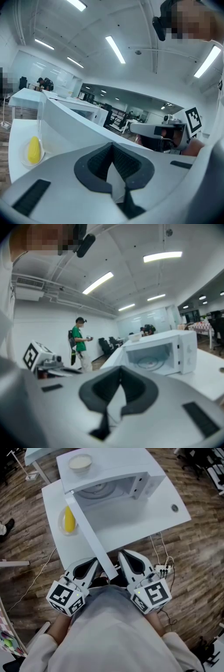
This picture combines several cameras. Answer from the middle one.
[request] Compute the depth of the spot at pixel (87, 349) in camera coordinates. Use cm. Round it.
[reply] 332
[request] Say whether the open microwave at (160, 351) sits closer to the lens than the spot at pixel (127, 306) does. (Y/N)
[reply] Y.
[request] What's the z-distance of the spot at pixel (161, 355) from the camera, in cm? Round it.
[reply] 48
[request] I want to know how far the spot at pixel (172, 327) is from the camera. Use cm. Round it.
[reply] 386
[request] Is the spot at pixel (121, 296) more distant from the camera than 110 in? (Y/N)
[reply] Y.
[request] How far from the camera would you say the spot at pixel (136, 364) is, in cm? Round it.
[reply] 53
